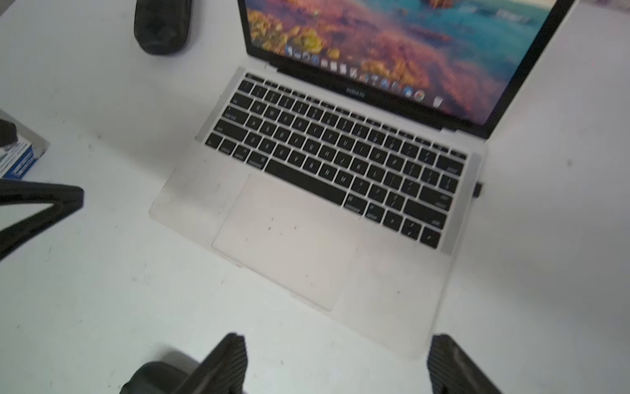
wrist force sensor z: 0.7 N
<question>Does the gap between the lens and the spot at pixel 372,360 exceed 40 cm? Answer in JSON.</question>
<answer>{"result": false}</answer>
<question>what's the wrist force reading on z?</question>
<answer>The wrist force on z reads 0.7 N.</answer>
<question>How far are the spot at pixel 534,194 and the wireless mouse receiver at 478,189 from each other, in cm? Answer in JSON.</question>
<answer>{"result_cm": 5.5}</answer>
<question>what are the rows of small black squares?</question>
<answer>keyboard keys</answer>
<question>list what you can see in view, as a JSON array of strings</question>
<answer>["open silver laptop", "small black plug in the laptop's side", "rounded black object", "blue and white box", "black gripper fingers", "white table"]</answer>
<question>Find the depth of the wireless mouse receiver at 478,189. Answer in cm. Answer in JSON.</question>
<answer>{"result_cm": 27.3}</answer>
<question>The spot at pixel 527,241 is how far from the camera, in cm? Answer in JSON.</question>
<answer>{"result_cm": 25.6}</answer>
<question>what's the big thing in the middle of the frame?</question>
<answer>It's an open silver laptop.</answer>
